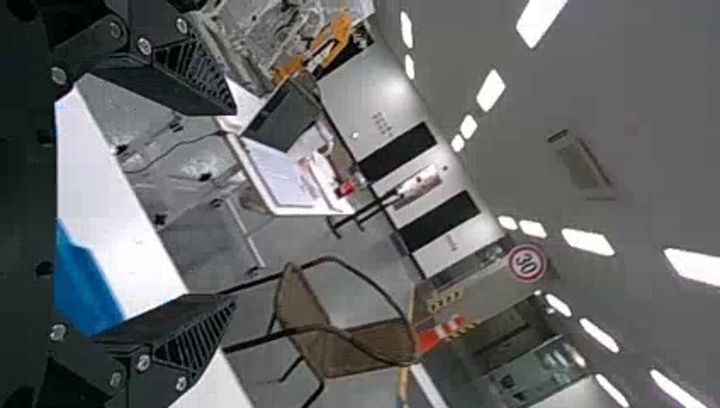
**What is the distance between the camera and the surface at x=607, y=24? I need it in feet. A rough figure will do. Write numbers in words.**
eight feet

**Between the surface at x=683, y=349 and the surface at x=416, y=182, what's the distance? I need it in feet. A rough figure will do. Write numbers in words.**
twenty feet

**If I'm looking through this camera, how far away is the surface at x=683, y=349? I need it in feet. A rough figure will do. Write numbers in words.**
thirteen feet

**Give the depth of the surface at x=318, y=48 relative to the camera. I need it in feet. A rough figure will do. Write numbers in words.**
nineteen feet

**Length of the straight line joining the surface at x=399, y=45 and the surface at x=318, y=48? I need it in feet. A rough figure will do. Write numbers in words.**
eight feet

**Tell me the distance between the surface at x=607, y=24 and the surface at x=690, y=89. I need it in feet. A rough figure will do. Write numbers in words.**
two feet

**How far off is the surface at x=690, y=89 from whoever took this picture? I need it in feet. A rough figure will do. Write numbers in words.**
seven feet

